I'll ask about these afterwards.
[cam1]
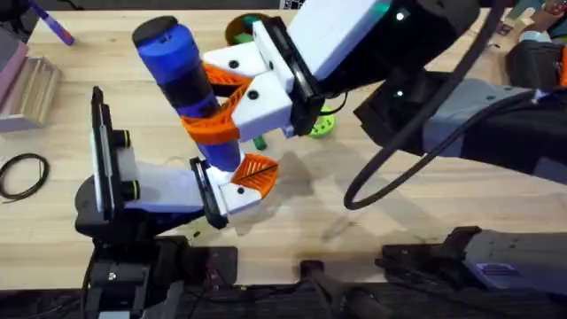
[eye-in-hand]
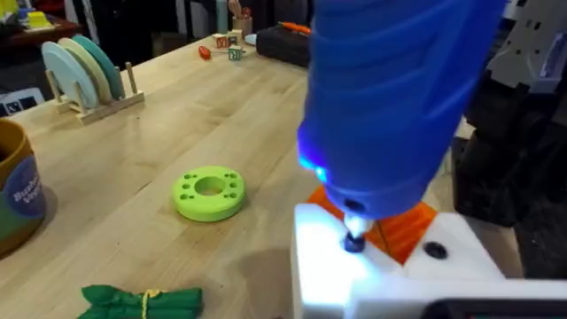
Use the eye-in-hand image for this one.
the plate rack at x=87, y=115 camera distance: 21.0 inches.
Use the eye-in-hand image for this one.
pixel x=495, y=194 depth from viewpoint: 16.2 inches.
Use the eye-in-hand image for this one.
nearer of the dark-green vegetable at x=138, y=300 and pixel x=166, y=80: The dark-green vegetable at x=138, y=300.
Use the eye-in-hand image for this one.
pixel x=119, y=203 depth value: 15.4 inches.
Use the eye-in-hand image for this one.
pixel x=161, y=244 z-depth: 13.6 inches.
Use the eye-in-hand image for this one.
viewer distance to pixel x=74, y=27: 54.2 inches.
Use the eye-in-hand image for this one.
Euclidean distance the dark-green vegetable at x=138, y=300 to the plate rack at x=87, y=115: 14.9 inches.
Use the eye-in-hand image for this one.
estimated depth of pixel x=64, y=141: 19.4 inches.
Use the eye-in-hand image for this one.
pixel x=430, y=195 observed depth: 17.5 inches.
